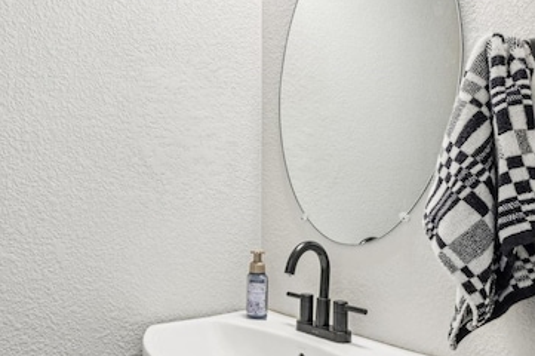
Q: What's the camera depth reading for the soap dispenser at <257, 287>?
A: 50.8 inches
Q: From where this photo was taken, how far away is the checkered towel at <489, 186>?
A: 34.0 inches
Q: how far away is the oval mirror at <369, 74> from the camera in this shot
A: 46.2 inches
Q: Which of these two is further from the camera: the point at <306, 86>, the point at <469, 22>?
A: the point at <306, 86>
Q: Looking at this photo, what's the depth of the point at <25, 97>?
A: 44.5 inches
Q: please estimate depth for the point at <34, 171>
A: 44.8 inches
